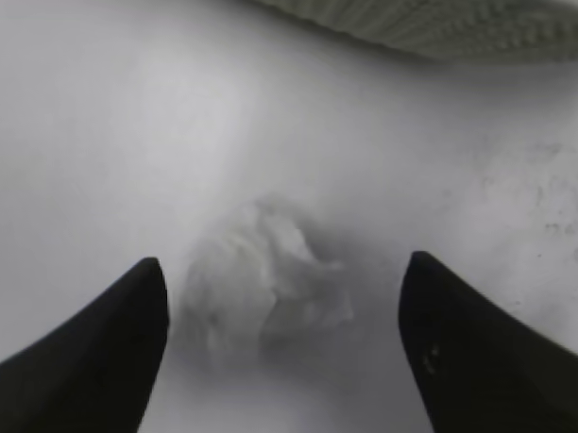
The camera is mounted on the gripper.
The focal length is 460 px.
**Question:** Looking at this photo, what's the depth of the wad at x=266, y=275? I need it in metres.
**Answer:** 0.171 metres.

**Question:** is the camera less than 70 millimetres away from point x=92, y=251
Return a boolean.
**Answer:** False

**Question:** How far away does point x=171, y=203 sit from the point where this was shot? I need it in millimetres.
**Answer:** 168 millimetres.

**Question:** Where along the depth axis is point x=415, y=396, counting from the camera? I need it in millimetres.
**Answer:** 178 millimetres.

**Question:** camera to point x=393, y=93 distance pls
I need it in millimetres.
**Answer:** 167 millimetres.

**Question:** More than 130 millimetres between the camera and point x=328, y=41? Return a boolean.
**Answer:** True

